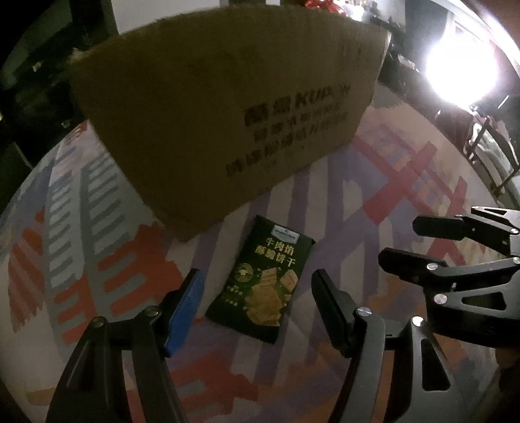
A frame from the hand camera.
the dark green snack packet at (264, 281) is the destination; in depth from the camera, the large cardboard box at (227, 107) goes farther
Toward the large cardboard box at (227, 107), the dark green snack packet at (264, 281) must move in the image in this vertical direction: up.
